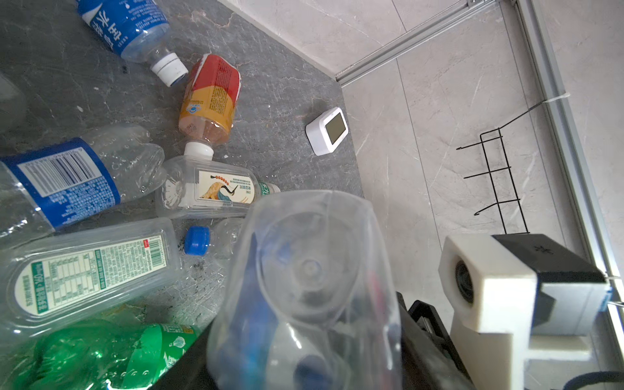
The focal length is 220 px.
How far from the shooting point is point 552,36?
19.29 inches

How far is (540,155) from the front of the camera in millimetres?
514

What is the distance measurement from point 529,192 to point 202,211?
71.0 cm

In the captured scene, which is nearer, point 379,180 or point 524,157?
point 524,157

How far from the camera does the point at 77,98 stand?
0.682 ft

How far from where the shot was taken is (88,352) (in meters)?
0.154

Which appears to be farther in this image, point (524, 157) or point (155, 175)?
point (524, 157)

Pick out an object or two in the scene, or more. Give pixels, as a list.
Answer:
- bottle (310, 276)

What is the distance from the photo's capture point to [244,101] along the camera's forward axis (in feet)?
1.241

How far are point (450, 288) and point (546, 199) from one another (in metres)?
0.631

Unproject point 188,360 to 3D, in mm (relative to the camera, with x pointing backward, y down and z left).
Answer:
(-62, 47, 35)

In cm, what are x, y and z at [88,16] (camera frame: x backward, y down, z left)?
(-20.1, -14.6, 20.7)

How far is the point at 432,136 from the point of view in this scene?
64.4 cm

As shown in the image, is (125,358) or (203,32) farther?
(203,32)

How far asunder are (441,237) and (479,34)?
1.708 ft

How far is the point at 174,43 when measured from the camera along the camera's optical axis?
11.69 inches

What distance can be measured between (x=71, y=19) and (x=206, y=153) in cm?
17.0

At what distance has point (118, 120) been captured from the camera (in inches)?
9.03
